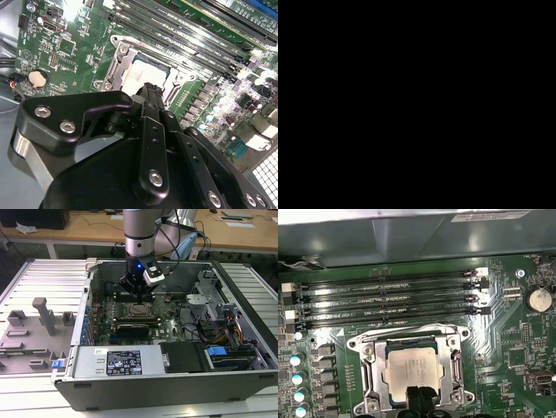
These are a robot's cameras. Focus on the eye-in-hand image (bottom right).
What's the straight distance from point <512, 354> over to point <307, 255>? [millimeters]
183 millimeters
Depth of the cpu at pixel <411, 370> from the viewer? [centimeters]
20.1 centimeters
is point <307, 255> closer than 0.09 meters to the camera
no
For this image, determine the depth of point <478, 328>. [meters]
0.213 meters
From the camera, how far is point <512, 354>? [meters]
0.219 meters
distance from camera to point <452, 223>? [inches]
4.1 inches
